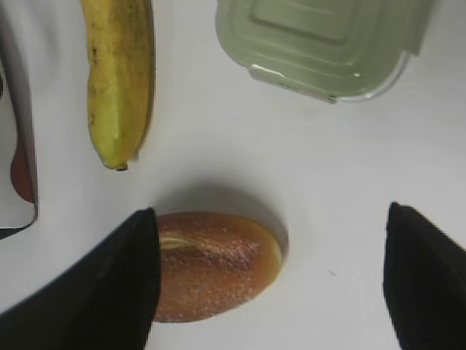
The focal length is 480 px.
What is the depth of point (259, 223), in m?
0.304
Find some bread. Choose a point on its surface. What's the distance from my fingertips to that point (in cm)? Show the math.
Where the fingertips would meet: pixel (270, 240), depth ≈ 12.1 cm
Bread: pixel (219, 257), depth ≈ 27.4 cm
Ahead = object depth − fingertip depth = 27.4 − 12.1 = 15.3 cm
Right of the fingertips ≈ -3.1 cm
Down from the fingertips ≈ 4.2 cm
Straight-line distance = √(ahead² + right² + down²) = √(15.3² + (-3.1)² + 4.2²) = 16.2 cm
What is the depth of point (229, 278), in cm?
27.4
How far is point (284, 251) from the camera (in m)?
0.315
